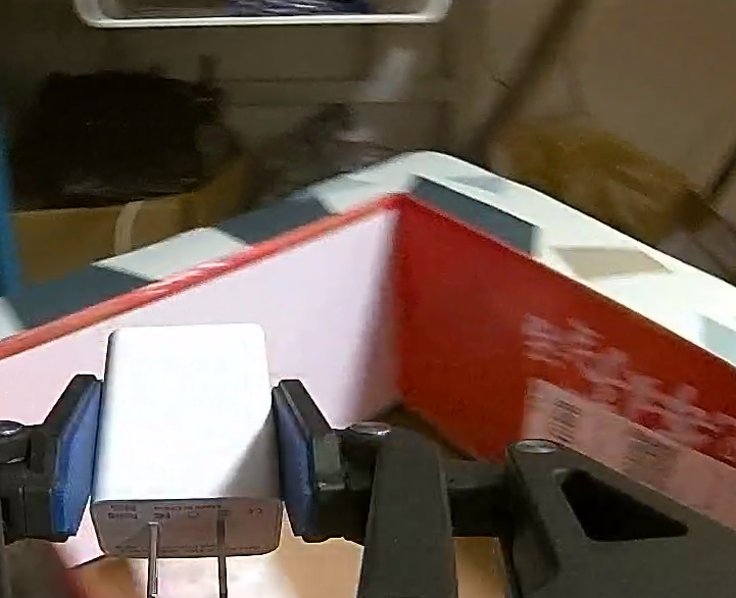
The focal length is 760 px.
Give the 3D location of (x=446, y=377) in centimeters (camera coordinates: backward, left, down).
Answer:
(-37.6, -3.9, 3.8)

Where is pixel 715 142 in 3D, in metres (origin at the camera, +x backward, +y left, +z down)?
(-1.397, -0.709, -0.284)

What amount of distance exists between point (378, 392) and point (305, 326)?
2.73 inches

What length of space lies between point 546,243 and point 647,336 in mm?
319

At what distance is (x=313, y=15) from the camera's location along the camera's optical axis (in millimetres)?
637

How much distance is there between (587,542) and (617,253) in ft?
1.777

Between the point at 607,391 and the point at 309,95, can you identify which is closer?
the point at 607,391

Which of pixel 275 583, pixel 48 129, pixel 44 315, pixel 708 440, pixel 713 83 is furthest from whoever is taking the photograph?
pixel 713 83

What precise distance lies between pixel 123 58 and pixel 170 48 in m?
0.077

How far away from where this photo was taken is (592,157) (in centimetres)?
120.8

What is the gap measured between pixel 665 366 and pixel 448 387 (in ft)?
0.408

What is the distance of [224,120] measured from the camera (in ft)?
3.414

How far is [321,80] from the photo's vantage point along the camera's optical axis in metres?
1.200

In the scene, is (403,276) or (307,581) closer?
(307,581)

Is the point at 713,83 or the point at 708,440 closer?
the point at 708,440

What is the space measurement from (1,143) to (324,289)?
2.505 ft

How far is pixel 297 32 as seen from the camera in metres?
1.149

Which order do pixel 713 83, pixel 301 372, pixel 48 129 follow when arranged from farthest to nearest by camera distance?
pixel 713 83 → pixel 48 129 → pixel 301 372

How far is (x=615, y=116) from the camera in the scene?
134.0 cm

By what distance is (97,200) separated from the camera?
862 millimetres

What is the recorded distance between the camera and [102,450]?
119mm

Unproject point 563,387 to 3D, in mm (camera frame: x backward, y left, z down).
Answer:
(-319, -85, 38)

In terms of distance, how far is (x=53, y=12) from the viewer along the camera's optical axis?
1.035 meters
